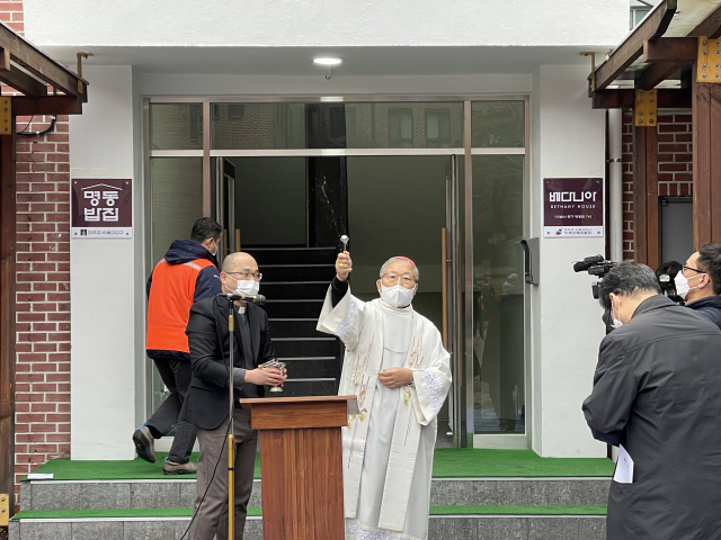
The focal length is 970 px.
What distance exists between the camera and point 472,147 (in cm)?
802

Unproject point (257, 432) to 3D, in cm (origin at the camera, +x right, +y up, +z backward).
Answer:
(-59, -93, -555)

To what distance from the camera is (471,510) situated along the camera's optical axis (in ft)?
21.4

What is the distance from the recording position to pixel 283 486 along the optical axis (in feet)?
14.8

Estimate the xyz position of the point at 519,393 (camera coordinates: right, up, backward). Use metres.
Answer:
(1.31, -1.01, -7.98)

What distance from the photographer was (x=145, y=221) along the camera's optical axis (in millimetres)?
7855

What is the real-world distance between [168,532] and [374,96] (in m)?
3.79

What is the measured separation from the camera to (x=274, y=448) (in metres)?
4.53

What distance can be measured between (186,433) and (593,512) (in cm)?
283

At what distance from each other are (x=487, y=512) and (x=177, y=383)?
233 cm

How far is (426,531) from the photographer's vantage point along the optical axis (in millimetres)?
5305

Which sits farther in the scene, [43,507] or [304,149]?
[304,149]

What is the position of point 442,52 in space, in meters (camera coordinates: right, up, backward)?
(0.60, 1.61, -7.18)

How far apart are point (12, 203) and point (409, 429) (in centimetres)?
343

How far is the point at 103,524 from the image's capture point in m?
6.36

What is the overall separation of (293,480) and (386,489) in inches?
33.3

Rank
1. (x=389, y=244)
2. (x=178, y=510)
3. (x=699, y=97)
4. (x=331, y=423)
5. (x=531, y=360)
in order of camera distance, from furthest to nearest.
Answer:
(x=389, y=244), (x=531, y=360), (x=178, y=510), (x=699, y=97), (x=331, y=423)

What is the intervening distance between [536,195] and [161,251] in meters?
3.07

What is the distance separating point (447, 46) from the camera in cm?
704

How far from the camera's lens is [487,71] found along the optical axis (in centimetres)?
783

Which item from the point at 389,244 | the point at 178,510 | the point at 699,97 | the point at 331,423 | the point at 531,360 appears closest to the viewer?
the point at 331,423

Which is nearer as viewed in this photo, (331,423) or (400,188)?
(331,423)

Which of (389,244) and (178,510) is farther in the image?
(389,244)
